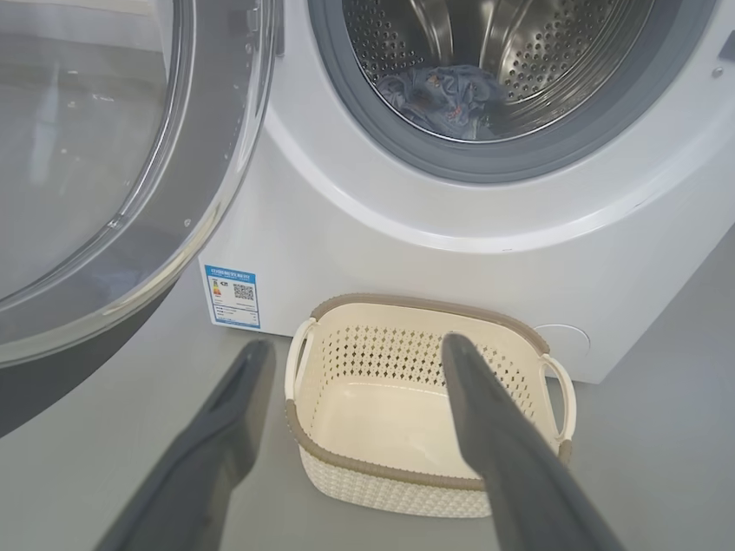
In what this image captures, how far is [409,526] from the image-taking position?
453 millimetres

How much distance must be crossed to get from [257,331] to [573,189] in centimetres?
44.2

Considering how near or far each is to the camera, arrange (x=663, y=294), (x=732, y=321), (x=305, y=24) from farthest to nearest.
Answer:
(x=732, y=321) > (x=663, y=294) > (x=305, y=24)

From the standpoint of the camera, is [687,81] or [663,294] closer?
[687,81]

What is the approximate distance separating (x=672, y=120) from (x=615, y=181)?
0.072 metres

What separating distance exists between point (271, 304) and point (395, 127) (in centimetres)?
28.5

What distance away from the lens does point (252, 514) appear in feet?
1.454

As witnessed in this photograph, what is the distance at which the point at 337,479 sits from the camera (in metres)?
0.399

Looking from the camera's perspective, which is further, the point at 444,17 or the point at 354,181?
the point at 444,17

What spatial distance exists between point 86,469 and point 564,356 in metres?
0.591

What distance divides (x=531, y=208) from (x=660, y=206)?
0.404 feet

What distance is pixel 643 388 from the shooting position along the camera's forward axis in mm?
636

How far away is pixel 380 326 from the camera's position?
0.548 metres

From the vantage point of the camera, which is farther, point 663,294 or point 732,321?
point 732,321

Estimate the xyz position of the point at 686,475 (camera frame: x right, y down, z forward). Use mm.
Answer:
(410, 258, 537)

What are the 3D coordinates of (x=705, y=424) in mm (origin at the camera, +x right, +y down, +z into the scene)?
(486, 215, 601)

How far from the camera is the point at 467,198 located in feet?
1.502

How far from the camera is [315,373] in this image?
515 millimetres

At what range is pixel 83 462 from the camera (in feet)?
1.517

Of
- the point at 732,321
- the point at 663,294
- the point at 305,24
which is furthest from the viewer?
the point at 732,321

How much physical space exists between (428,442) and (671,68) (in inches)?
18.31

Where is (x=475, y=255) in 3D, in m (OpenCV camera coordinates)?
(0.121, -0.022, 0.484)

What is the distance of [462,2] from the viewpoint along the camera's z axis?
59.9 cm
